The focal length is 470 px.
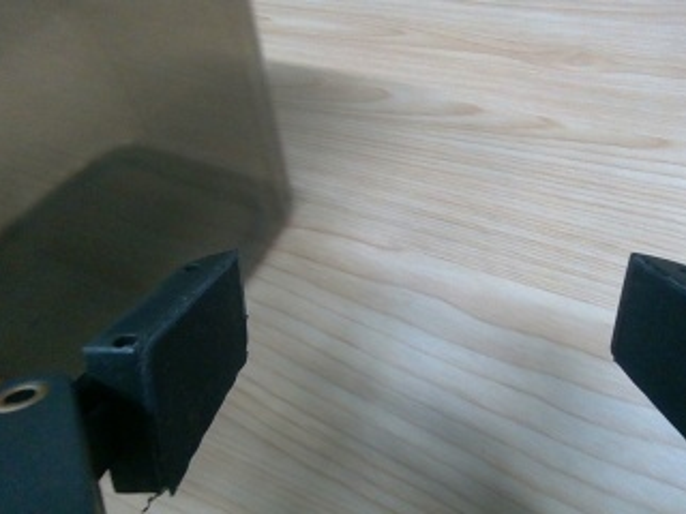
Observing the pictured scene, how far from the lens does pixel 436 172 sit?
0.664 feet

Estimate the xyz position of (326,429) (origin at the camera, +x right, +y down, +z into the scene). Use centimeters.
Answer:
(-0.5, 5.2, 14.2)

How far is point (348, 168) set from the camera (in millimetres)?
214

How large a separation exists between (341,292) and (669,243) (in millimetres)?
121

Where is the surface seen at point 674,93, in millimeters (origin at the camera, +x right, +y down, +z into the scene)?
(159, -79, 209)

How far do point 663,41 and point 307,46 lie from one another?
0.662ft

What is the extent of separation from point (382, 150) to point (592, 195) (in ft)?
0.306

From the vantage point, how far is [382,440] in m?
0.137

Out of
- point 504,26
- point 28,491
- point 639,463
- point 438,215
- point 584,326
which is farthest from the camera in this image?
point 504,26

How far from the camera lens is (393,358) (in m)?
0.152

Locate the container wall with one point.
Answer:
(91, 161)

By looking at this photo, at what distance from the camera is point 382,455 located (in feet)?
0.442

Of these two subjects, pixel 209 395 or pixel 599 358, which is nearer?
pixel 209 395

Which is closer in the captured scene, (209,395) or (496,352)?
(209,395)

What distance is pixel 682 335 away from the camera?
7.3 centimetres

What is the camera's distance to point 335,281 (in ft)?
0.576

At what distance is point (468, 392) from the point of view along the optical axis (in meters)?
0.141

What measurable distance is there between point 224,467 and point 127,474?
3.06 inches
